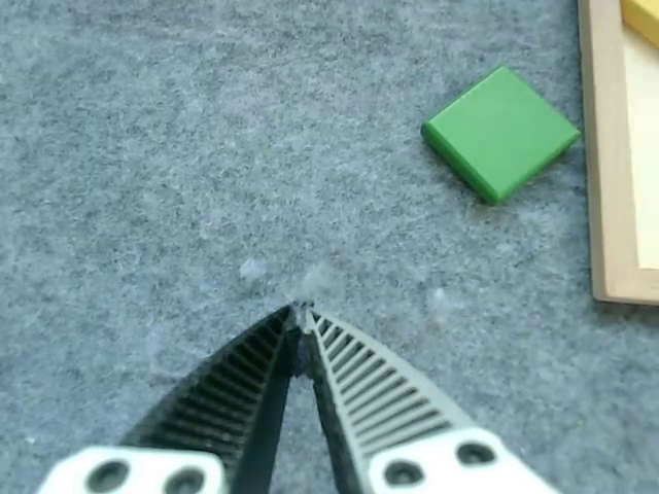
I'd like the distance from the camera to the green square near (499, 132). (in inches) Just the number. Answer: 5.8
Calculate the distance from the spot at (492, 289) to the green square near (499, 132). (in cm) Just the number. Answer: 5.0
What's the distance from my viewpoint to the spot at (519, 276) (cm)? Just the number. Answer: 14.5
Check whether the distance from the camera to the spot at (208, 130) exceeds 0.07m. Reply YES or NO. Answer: YES
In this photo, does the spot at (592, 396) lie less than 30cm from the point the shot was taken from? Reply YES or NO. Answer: YES
